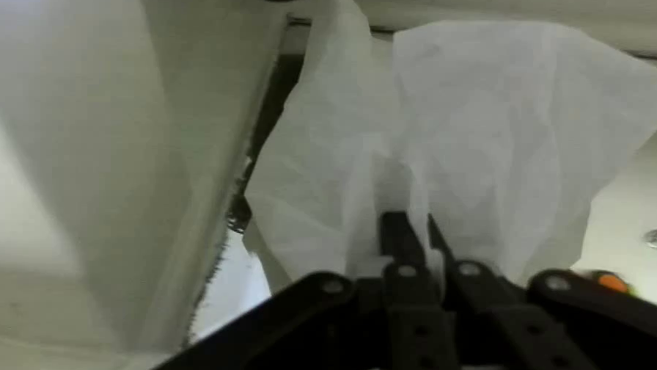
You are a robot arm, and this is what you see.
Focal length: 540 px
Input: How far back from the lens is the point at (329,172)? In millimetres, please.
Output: Roughly 171 mm.
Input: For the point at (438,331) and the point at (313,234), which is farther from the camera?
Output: The point at (313,234), it's more distant.
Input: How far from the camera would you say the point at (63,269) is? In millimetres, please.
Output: It's 130 mm away.
